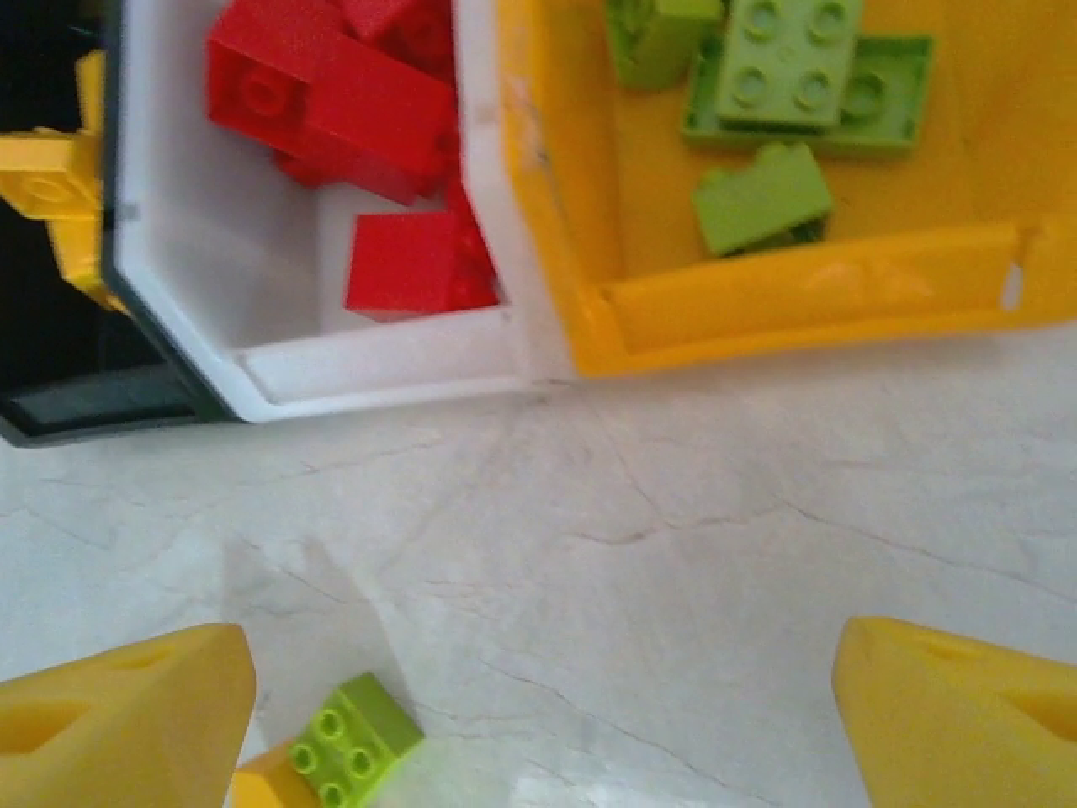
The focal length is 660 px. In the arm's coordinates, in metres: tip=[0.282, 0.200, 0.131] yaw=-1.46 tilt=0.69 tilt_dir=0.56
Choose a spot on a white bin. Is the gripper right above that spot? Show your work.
White bin: at (389, 361)
Where the gripper would land: (670, 576)
Error right in the picture ≈ -0.074 m
Error up in the picture ≈ 0.065 m
Picture right, in the arm's axes = (cos(yaw), sin(yaw)) = (cos(-1.46), sin(-1.46)) = (0.111, -0.994)
Picture up, in the arm's axes = (-sin(yaw), cos(yaw)) = (0.994, 0.111)
Move = error right · picture right + error up · picture up = -0.074 · (0.111, -0.994) + 0.065 · (0.994, 0.111) = (0.056, 0.081) m
Target = tip + move = (0.282, 0.200) + (0.056, 0.081) = (0.338, 0.281) m
Distance to move = √(0.056² + 0.081²) = 0.098 m
Lined up (within 0.02 m)? 0.098 ≥ 0.02, so no
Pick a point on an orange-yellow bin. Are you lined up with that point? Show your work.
Orange-yellow bin: at (791, 295)
Where the gripper would land: (670, 576)
Error right in the picture ≈ 0.039 m
Error up in the picture ≈ 0.070 m
Picture right, in the arm's axes = (cos(yaw), sin(yaw)) = (cos(-1.46), sin(-1.46)) = (0.111, -0.994)
Picture up, in the arm's axes = (-sin(yaw), cos(yaw)) = (0.994, 0.111)
Move = error right · picture right + error up · picture up = 0.039 · (0.111, -0.994) + 0.070 · (0.994, 0.111) = (0.074, -0.031) m
Target = tip + move = (0.282, 0.200) + (0.074, -0.031) = (0.356, 0.169) m
Distance to move = √(0.074² + (-0.031)²) = 0.080 m
Lined up (within 0.02 m)? 0.080 ≥ 0.02, so no
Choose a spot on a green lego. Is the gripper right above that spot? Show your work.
Green lego: at (355, 741)
Where the gripper would land: (670, 576)
Error right in the picture ≈ -0.100 m
Error up in the picture ≈ -0.054 m
Picture right, in the arm's axes = (cos(yaw), sin(yaw)) = (cos(-1.46), sin(-1.46)) = (0.111, -0.994)
Picture up, in the arm's axes = (-sin(yaw), cos(yaw)) = (0.994, 0.111)
Move = error right · picture right + error up · picture up = -0.100 · (0.111, -0.994) + (-0.054) · (0.994, 0.111) = (-0.065, 0.093) m
Target = tip + move = (0.282, 0.200) + (-0.065, 0.093) = (0.217, 0.293) m
Distance to move = √((-0.065)² + 0.093²) = 0.113 m
Lined up (within 0.02 m)? 0.113 ≥ 0.02, so no
